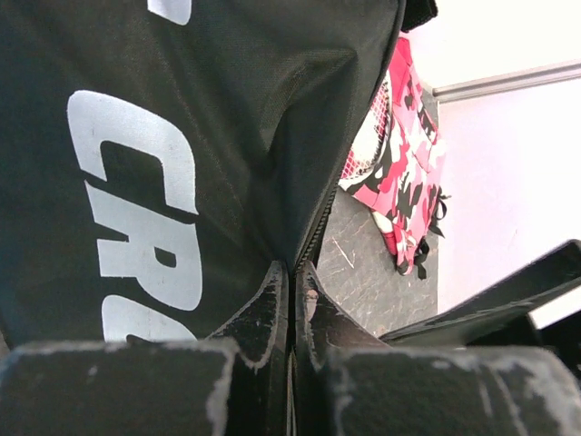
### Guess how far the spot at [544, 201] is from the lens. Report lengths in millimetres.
729

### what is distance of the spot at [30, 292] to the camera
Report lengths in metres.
0.193

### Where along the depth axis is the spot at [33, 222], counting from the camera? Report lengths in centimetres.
18.5

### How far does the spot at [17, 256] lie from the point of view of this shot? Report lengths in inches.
7.5

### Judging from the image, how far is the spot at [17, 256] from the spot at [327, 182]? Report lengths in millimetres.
163

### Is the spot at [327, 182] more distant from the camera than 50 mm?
Yep.

